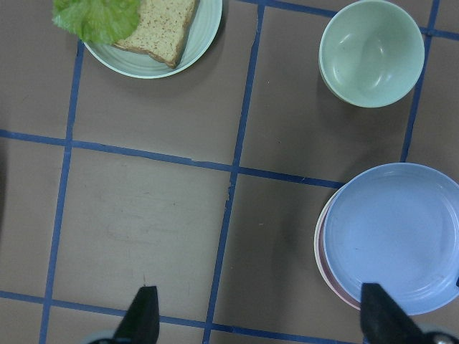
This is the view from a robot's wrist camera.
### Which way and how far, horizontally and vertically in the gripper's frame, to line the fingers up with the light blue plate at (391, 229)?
Right by 22.1 centimetres; down by 6.3 centimetres

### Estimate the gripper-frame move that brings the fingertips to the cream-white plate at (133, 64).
Left by 15.2 centimetres; up by 17.3 centimetres; forward by 32.4 centimetres

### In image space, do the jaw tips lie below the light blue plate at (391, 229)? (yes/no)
Yes

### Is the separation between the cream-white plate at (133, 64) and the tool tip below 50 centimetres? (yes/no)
Yes

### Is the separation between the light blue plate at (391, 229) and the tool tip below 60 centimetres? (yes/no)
Yes

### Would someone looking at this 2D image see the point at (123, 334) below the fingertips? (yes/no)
Yes

